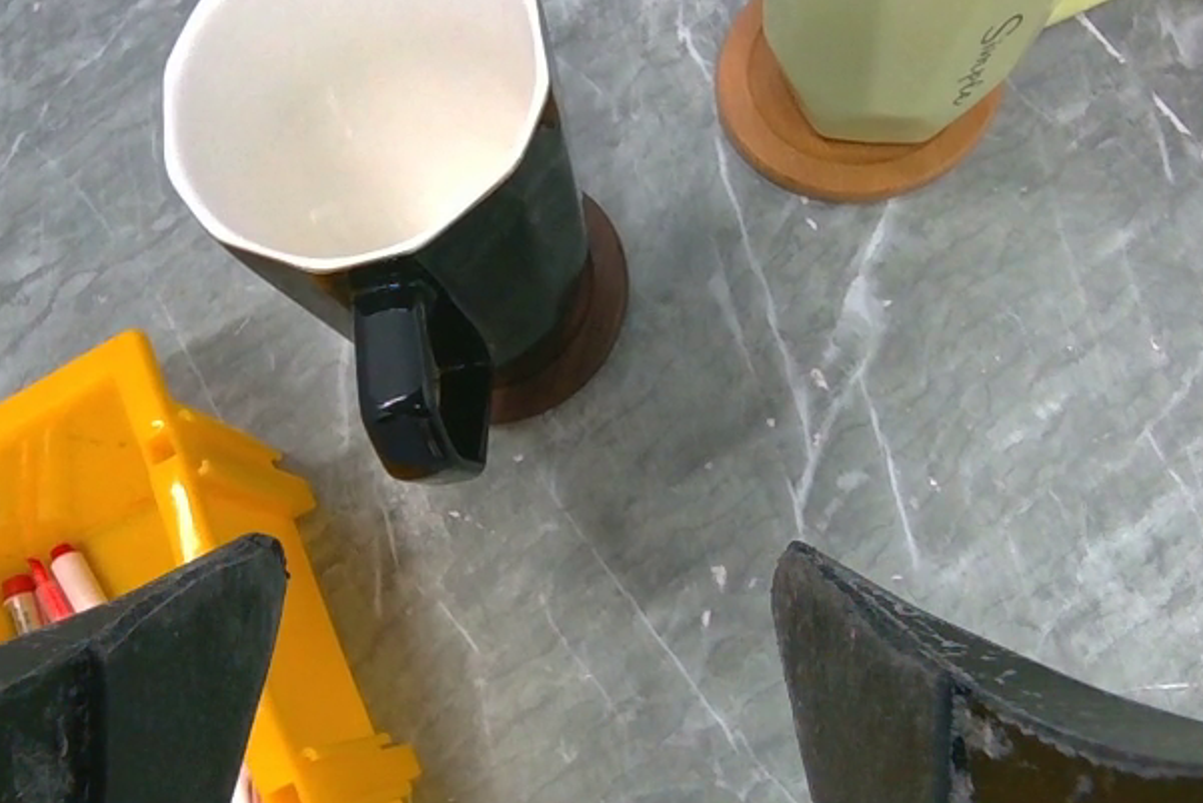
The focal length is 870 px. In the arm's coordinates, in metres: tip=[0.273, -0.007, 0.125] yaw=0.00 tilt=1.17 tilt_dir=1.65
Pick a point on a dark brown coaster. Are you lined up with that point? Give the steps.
Dark brown coaster: pixel (527, 395)
Spot straight below the gripper: (609, 611)
Error right in the image ~ -0.024 m
Error up in the image ~ 0.066 m
Image right, in the arm's axes = (cos(yaw), sin(yaw)) = (cos(0.00), sin(0.00)) = (1.000, 0.000)
Image up, in the arm's axes = (-sin(yaw), cos(yaw)) = (0.000, 1.000)
Move = error right * image right + error up * image up = -0.024 * (1.000, 0.000) + 0.066 * (0.000, 1.000) = (-0.024, 0.066) m
Goal = tip + move = (0.273, -0.007) + (-0.024, 0.066) = (0.249, 0.059) m
Length of the move = sqrt((-0.024)**2 + 0.066**2) = 0.070 m
Lined up (within 0.02 m)? 0.070 >= 0.02, so no
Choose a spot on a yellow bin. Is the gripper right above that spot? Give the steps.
Yellow bin: pixel (91, 465)
Spot straight below the gripper: (609, 611)
Error right in the image ~ -0.144 m
Error up in the image ~ 0.038 m
Image right, in the arm's axes = (cos(yaw), sin(yaw)) = (cos(0.00), sin(0.00)) = (1.000, 0.000)
Image up, in the arm's axes = (-sin(yaw), cos(yaw)) = (0.000, 1.000)
Move = error right * image right + error up * image up = -0.144 * (1.000, 0.000) + 0.038 * (0.000, 1.000) = (-0.144, 0.038) m
Goal = tip + move = (0.273, -0.007) + (-0.144, 0.038) = (0.129, 0.031) m
Length of the move = sqrt((-0.144)**2 + 0.038**2) = 0.149 m
Lined up (within 0.02 m)? 0.149 >= 0.02, so no
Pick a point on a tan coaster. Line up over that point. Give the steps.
Tan coaster: pixel (827, 169)
Spot straight below the gripper: (609, 611)
Error right in the image ~ 0.072 m
Error up in the image ~ 0.136 m
Image right, in the arm's axes = (cos(yaw), sin(yaw)) = (cos(0.00), sin(0.00)) = (1.000, 0.000)
Image up, in the arm's axes = (-sin(yaw), cos(yaw)) = (0.000, 1.000)
Move = error right * image right + error up * image up = 0.072 * (1.000, 0.000) + 0.136 * (0.000, 1.000) = (0.072, 0.136) m
Goal = tip + move = (0.273, -0.007) + (0.072, 0.136) = (0.345, 0.129) m
Length of the move = sqrt(0.072**2 + 0.136**2) = 0.154 m
Lined up already (within 0.02 m)? 0.154 >= 0.02, so no
